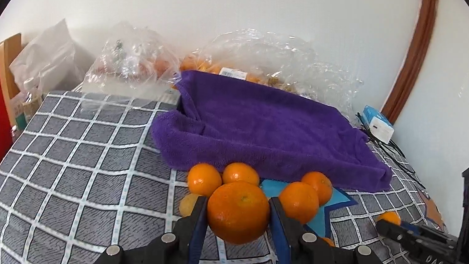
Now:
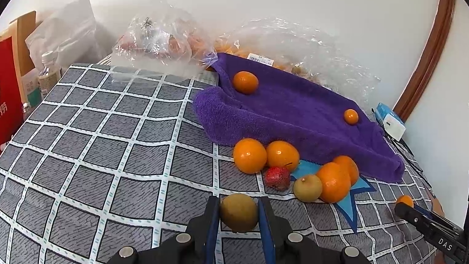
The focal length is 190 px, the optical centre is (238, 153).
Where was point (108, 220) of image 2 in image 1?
[73, 245]
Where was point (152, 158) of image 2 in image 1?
[112, 188]
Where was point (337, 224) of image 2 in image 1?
hidden
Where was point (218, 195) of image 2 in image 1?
[171, 221]
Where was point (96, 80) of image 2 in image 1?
[69, 108]
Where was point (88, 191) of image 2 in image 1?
[57, 218]
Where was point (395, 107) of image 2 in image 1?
[383, 108]
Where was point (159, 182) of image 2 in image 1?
[116, 212]
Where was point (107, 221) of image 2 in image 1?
[72, 246]
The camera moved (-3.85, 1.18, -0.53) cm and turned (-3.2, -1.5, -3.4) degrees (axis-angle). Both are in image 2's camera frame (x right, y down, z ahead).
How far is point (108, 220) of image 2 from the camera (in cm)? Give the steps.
Match in image 1: (73, 245)
Lens distortion: too large to triangulate
Depth ≈ 10.2 cm
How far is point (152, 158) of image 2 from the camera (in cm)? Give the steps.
Match in image 1: (112, 188)
Lens distortion: too large to triangulate
Depth ≈ 15.3 cm
